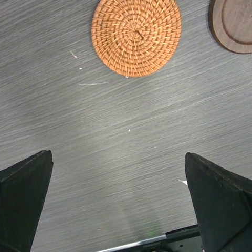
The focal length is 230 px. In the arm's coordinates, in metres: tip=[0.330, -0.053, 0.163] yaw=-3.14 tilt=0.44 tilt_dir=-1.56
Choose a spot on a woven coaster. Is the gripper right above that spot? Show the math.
Woven coaster: at (136, 35)
Going straight down, the gripper lands at: (119, 92)
Error right in the image ≈ 0.018 m
Error up in the image ≈ 0.066 m
Image right, in the arm's axes = (cos(yaw), sin(yaw)) = (cos(-3.14), sin(-3.14)) = (-1.000, -0.002)
Image up, in the arm's axes = (-sin(yaw), cos(yaw)) = (0.002, -1.000)
Move = error right × image right + error up × image up = 0.018 × (-1.000, -0.002) + 0.066 × (0.002, -1.000) = (-0.018, -0.066) m
New position = tip + move = (0.330, -0.053) + (-0.018, -0.066) = (0.312, -0.119) m
Distance to move = √((-0.018)² + (-0.066)²) = 0.068 m
Lined up (within 0.02 m)? 0.068 ≥ 0.02, so no
